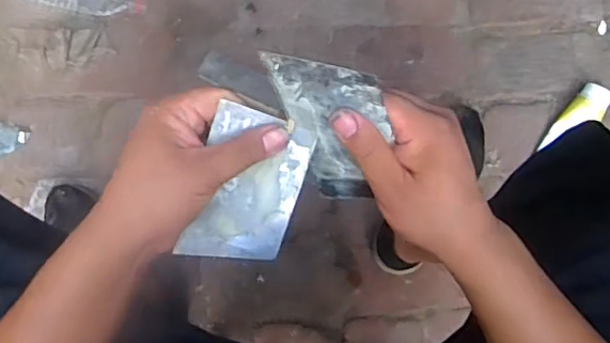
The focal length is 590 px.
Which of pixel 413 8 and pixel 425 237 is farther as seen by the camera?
pixel 413 8

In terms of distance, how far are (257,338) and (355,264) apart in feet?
0.639

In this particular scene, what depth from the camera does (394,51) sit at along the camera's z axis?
38.11 inches

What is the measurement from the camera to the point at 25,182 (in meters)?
0.939

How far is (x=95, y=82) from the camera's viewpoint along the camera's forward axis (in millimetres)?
940

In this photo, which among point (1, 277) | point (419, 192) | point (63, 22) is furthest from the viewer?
point (63, 22)

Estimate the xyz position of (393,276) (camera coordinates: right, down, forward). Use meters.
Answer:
(0.144, 0.170, 0.959)

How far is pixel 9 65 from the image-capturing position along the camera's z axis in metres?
0.935

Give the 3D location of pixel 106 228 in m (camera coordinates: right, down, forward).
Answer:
(-0.132, 0.038, 0.404)

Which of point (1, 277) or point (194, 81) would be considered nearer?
point (1, 277)

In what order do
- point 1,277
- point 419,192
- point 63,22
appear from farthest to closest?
1. point 63,22
2. point 1,277
3. point 419,192

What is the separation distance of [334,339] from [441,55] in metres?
0.502

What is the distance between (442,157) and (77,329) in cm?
26.5

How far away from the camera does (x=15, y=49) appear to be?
93.6 cm

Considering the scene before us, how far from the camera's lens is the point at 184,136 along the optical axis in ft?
1.369

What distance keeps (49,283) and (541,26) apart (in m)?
0.891

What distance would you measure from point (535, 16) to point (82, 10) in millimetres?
741

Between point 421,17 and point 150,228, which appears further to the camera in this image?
point 421,17

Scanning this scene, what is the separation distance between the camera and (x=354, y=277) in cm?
96.1

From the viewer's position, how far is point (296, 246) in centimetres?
94.5

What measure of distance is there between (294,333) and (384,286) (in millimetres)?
163

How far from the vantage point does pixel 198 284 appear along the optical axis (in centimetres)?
95.0

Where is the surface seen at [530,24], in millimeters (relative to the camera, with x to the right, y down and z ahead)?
(386, -252, 998)
